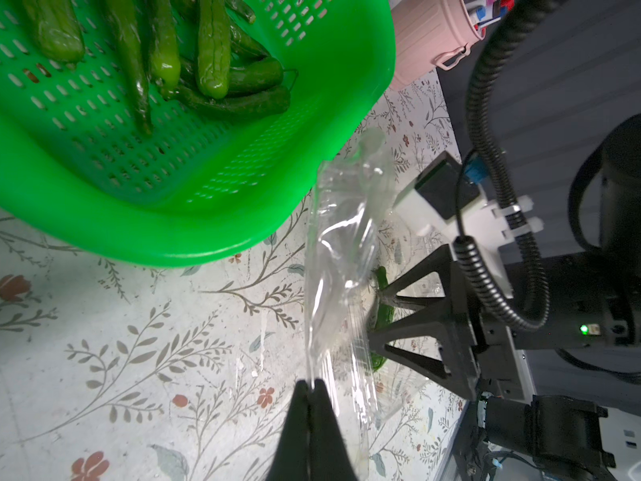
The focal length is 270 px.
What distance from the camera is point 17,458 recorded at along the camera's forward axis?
0.378 ft

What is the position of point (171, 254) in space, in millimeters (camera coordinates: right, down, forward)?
(-49, 4, 86)

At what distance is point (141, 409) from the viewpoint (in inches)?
5.87

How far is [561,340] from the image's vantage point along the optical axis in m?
0.180

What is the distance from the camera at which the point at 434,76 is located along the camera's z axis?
0.531 m

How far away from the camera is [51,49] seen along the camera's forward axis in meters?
0.129

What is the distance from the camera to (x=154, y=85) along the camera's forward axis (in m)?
0.173

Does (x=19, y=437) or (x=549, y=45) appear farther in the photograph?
(x=549, y=45)

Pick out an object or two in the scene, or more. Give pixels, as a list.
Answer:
- clear plastic bag (340, 257)

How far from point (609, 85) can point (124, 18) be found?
66.5 cm

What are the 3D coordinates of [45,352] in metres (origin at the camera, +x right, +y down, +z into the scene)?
(-0.136, 0.052, 0.126)

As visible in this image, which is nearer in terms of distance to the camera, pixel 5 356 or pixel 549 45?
pixel 5 356

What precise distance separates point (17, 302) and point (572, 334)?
30.9 centimetres

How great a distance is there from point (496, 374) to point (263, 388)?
161 millimetres

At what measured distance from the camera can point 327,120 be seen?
16.3 cm

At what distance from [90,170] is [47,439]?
128mm

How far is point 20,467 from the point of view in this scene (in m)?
0.116

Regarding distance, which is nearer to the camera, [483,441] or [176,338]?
[176,338]
